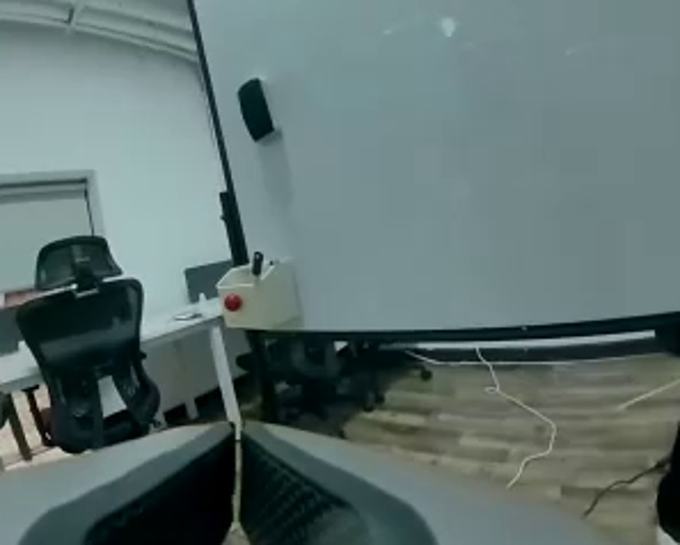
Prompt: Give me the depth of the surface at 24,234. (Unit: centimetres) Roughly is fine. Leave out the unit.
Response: 154

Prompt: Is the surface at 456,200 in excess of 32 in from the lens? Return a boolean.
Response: false

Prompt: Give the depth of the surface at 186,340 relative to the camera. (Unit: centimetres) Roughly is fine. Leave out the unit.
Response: 216

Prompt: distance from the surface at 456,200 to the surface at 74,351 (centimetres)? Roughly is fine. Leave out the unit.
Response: 136

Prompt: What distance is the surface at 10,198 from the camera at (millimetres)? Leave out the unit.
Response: 1454

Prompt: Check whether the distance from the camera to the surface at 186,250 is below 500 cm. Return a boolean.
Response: true

